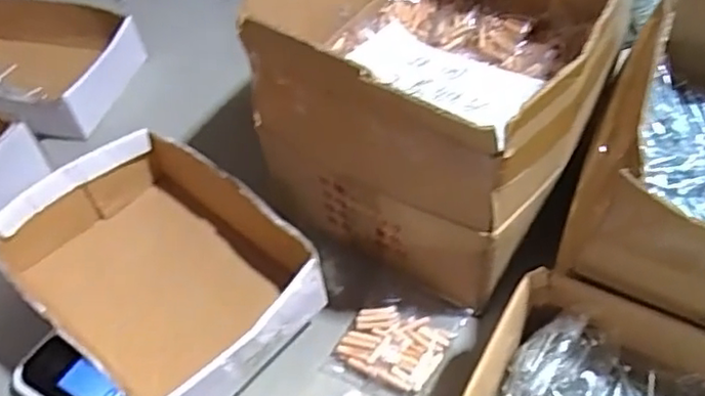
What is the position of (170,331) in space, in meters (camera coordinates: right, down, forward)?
(-0.146, 0.108, 0.570)

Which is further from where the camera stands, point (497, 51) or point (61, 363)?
point (497, 51)

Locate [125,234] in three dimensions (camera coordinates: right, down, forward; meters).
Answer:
(-0.207, 0.032, 0.640)

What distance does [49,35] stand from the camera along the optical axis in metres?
0.893

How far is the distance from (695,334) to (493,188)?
178 millimetres

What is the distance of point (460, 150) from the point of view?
0.454 m

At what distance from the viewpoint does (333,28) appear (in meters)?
0.675

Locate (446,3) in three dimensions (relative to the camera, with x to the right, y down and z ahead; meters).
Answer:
(0.109, -0.225, 0.721)

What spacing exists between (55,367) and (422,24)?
0.477m

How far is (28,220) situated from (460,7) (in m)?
0.486

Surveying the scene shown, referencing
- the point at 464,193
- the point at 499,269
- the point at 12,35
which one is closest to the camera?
the point at 464,193

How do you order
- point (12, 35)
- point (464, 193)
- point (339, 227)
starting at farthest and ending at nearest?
point (12, 35) > point (339, 227) > point (464, 193)

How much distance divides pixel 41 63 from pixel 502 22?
62.4 centimetres

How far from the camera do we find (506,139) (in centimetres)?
42.2

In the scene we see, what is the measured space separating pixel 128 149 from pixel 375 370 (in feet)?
1.009

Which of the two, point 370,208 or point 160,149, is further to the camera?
point 160,149

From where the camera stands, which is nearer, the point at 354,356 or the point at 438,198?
the point at 438,198

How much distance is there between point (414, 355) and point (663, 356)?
0.665 ft

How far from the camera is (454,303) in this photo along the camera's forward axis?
1.939ft

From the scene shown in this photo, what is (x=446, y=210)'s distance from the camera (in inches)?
19.92

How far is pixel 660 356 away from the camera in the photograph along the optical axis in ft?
1.551

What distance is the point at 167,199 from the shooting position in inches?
26.53

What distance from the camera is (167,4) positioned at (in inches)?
38.44
